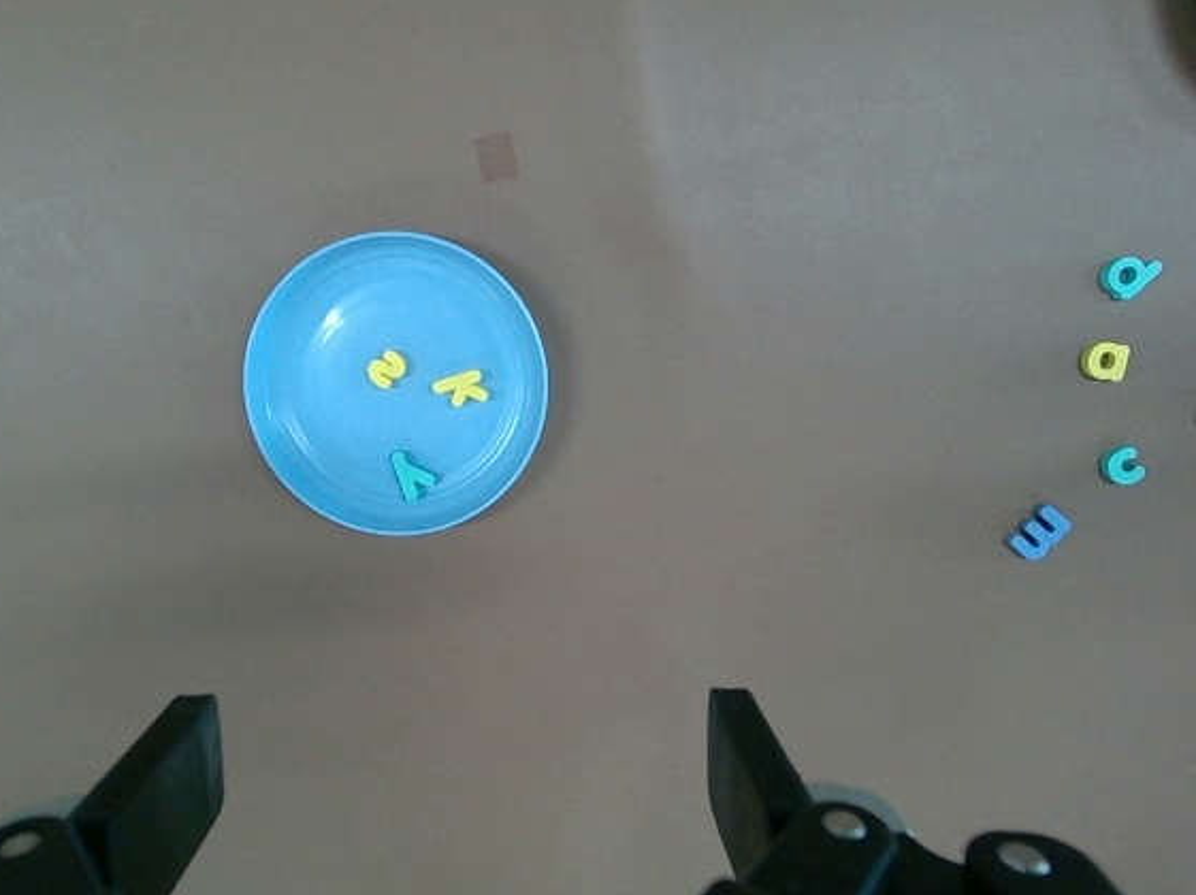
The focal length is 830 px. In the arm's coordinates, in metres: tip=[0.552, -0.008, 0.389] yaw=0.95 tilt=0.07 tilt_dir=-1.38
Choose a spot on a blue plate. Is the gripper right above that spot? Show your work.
Blue plate: at (408, 459)
Going straight down, the gripper lands at: (531, 412)
Error right in the picture ≈ -0.084 m
Error up in the picture ≈ -0.033 m
Picture right, in the arm's axes = (cos(yaw), sin(yaw)) = (cos(0.95), sin(0.95)) = (0.582, 0.813)
Picture up, in the arm's axes = (-sin(yaw), cos(yaw)) = (-0.813, 0.582)
Move = error right × picture right + error up × picture up = -0.084 × (0.582, 0.813) + (-0.033) × (-0.813, 0.582) = (-0.022, -0.087) m
New position = tip + move = (0.552, -0.008) + (-0.022, -0.087) = (0.530, -0.095) m
Length of the move = √((-0.022)² + (-0.087)²) = 0.090 m
Lined up (within 0.02 m)? 0.090 ≥ 0.02, so no
